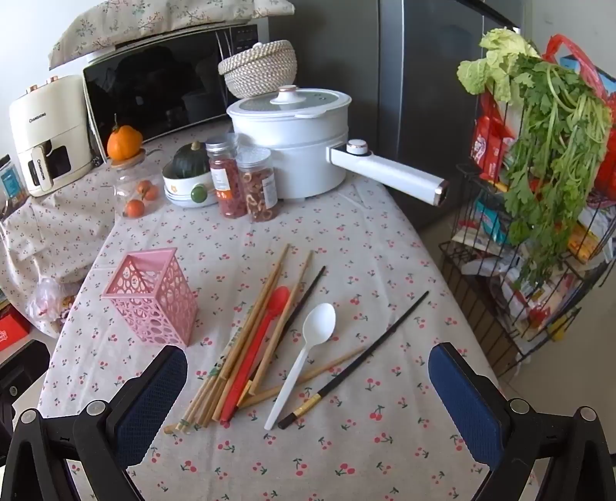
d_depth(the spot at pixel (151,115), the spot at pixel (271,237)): 87 mm
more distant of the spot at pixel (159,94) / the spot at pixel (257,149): The spot at pixel (159,94)
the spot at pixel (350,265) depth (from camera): 416 mm
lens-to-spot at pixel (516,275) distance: 376 mm
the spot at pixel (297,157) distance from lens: 468 mm
